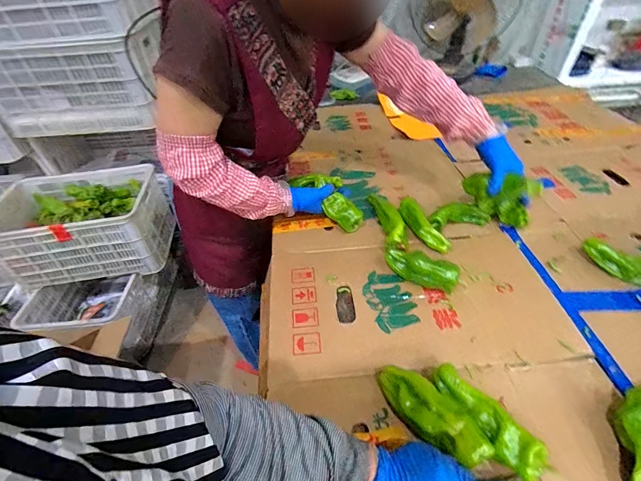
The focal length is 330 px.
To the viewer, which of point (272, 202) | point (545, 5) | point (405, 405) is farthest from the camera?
point (545, 5)

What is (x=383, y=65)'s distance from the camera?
2.277ft

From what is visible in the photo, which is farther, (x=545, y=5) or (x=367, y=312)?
(x=545, y=5)

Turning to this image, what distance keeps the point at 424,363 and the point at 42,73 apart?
165.5 centimetres

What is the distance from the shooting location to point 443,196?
0.92m

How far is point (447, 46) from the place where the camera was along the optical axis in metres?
1.42

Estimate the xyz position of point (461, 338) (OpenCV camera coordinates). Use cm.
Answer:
(24.0, 16.7, 55.6)

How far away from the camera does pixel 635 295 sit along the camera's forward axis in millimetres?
597

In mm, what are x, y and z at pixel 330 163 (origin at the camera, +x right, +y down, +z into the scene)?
(34, -256, 1076)

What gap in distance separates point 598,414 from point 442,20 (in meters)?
1.43

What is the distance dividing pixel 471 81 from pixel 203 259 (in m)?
1.36

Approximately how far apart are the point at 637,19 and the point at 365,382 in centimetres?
192.3

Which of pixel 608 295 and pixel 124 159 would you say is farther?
pixel 124 159

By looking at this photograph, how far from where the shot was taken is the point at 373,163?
1.02 m

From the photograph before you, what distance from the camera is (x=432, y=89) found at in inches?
27.54

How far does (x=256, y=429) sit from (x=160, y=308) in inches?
65.25

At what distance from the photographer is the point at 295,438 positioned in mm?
360

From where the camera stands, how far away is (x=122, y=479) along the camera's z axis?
6.39 inches

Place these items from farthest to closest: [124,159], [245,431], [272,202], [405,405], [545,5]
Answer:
1. [124,159]
2. [545,5]
3. [272,202]
4. [405,405]
5. [245,431]

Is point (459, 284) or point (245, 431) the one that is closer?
point (245, 431)

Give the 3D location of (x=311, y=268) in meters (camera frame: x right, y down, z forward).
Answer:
(-0.019, 0.060, 0.706)

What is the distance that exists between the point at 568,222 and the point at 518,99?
2.496ft

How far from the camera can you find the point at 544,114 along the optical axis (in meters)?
1.15
